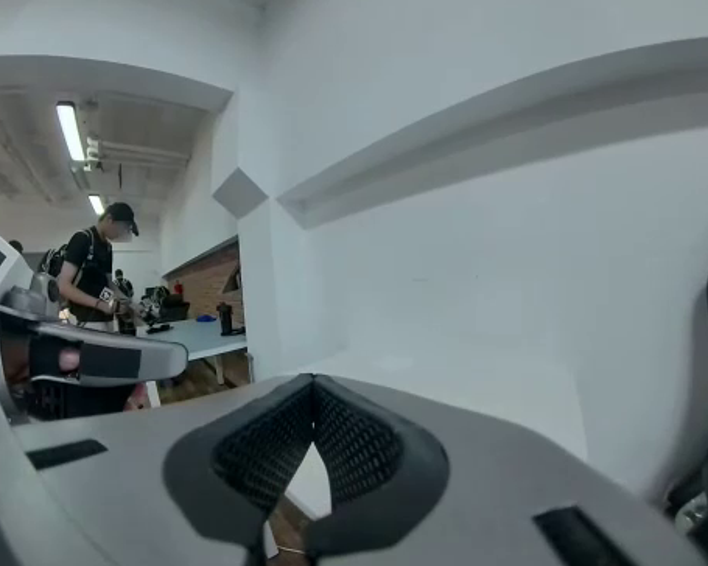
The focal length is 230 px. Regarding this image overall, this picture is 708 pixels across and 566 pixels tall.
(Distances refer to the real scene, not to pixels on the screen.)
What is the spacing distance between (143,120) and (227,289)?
2.660 m

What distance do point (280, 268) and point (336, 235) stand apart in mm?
301

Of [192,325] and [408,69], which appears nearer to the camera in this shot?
[408,69]

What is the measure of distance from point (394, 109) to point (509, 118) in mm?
340

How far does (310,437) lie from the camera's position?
0.105 metres

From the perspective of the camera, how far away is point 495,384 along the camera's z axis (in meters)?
0.647

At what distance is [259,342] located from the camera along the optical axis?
1178 millimetres

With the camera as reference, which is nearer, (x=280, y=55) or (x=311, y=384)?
(x=311, y=384)

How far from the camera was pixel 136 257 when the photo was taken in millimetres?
4050

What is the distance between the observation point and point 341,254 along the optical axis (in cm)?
100.3

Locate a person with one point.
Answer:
(92, 265)

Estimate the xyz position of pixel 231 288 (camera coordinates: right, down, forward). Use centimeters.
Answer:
(-77.8, 4.7, 137.5)

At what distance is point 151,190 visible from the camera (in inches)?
128.45

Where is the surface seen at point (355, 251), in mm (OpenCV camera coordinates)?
(7, -129, 949)

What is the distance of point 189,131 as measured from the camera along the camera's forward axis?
7.405ft

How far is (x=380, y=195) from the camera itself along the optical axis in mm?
845

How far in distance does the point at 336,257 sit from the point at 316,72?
820mm

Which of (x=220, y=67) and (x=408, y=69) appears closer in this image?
(x=408, y=69)
